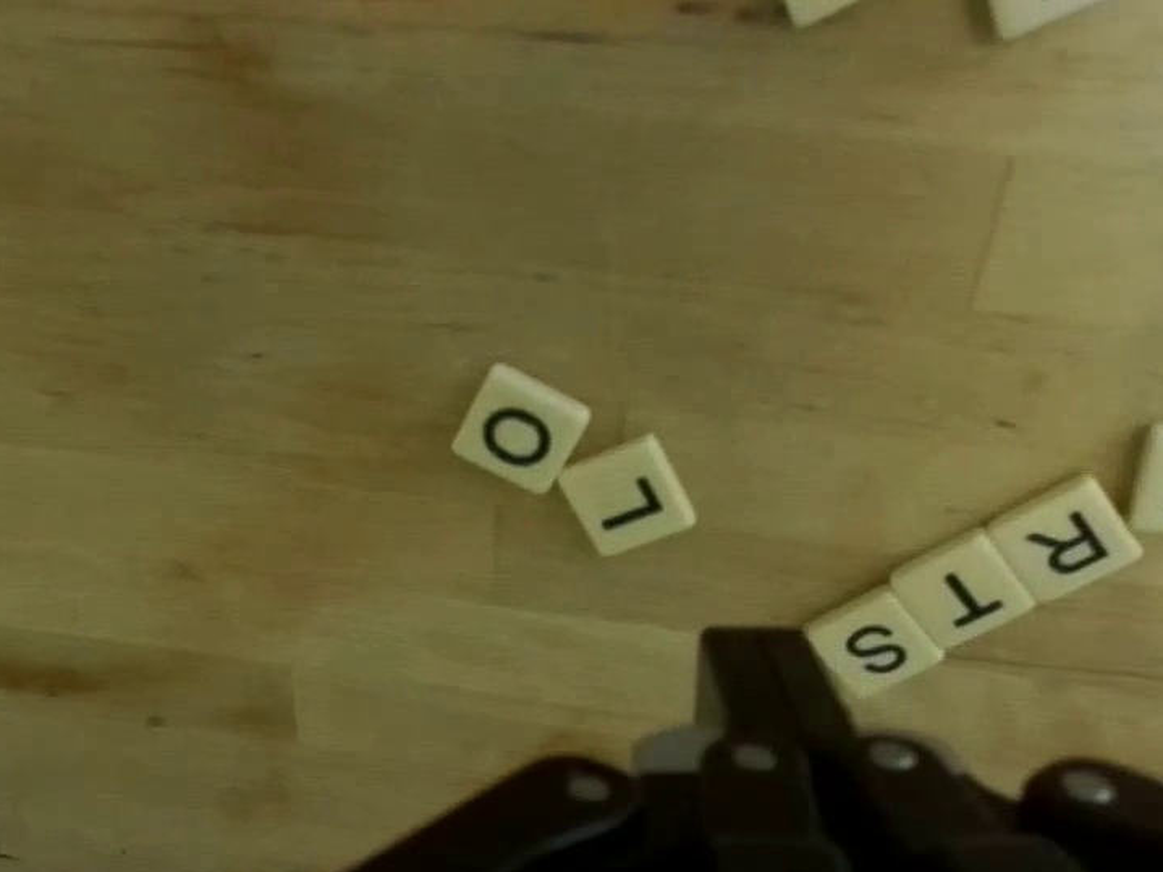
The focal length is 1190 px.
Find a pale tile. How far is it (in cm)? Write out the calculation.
Location: (958, 588)
Edges: (914, 616), (1008, 566)
Apparent size = √((1008 − 914)² + (616 − 566)²) = 106 px
Physical size ≈ 1.8 cm
Distance from the camera = focal length × physical size / apparent size = 1190 × 1.8 / 106 = 20.2 cm
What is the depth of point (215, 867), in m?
0.292
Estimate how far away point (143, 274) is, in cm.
20.0
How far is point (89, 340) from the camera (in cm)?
20.9
